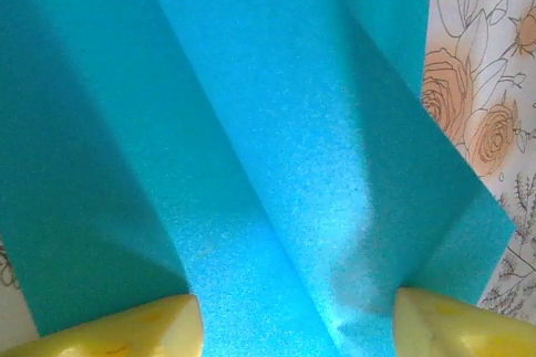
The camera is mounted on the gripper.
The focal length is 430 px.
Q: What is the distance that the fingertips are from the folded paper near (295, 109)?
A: 4.4 centimetres
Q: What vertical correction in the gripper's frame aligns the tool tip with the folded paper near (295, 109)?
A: up by 4.2 centimetres
